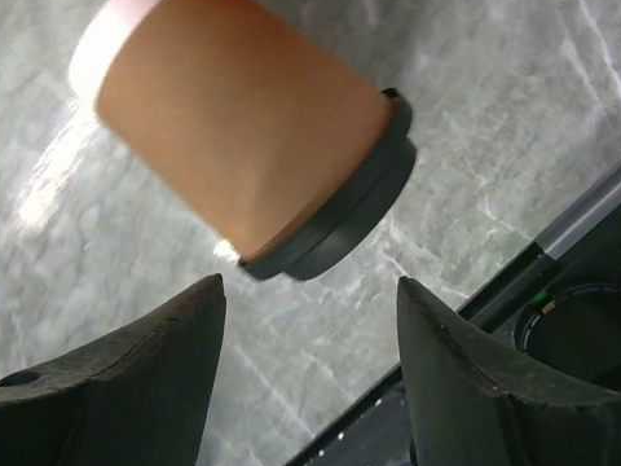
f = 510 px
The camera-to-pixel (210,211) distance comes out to 173 mm.
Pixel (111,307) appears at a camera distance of 276 mm.
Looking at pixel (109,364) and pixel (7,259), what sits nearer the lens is pixel (109,364).
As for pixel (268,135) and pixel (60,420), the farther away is pixel (268,135).
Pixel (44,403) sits 62 mm from the camera.
